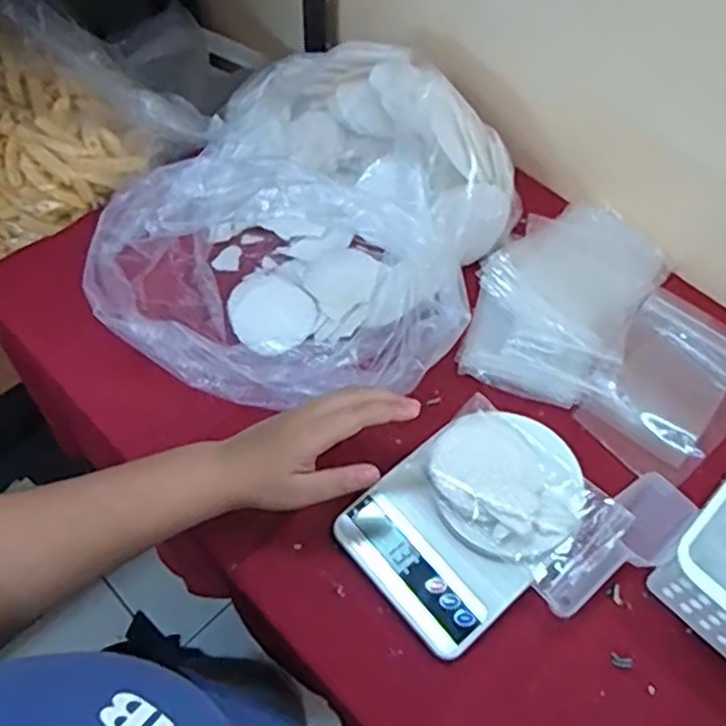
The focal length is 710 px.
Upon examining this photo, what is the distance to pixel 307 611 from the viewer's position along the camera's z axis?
514mm

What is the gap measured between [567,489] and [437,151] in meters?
0.304

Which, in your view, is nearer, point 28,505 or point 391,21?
point 28,505

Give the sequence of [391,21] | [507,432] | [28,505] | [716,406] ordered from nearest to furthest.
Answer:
[28,505]
[507,432]
[716,406]
[391,21]

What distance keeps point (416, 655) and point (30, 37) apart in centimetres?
69.3

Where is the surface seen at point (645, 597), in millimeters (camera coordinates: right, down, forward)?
(212, 176, 529)

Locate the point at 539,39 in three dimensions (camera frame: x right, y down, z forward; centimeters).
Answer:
(20.6, -37.9, 82.7)

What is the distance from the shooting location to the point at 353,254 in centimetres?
66.5

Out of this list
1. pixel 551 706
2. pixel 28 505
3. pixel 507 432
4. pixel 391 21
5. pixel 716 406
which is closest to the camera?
pixel 28 505

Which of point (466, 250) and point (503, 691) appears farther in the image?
point (466, 250)

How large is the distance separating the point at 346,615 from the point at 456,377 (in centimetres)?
21.8

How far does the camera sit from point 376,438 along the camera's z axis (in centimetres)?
59.2

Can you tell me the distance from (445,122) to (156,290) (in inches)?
11.66

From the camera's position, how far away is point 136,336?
0.558 metres

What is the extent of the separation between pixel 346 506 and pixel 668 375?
0.320 m

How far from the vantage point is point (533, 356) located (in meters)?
0.608

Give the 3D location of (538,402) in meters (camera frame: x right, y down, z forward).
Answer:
(0.150, 0.034, 0.603)

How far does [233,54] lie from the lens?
999 millimetres

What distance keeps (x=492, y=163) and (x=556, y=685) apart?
0.435m

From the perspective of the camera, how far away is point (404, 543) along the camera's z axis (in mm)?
526

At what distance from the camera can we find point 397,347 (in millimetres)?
575

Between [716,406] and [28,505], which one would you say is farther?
[716,406]

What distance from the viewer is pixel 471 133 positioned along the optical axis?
2.107ft
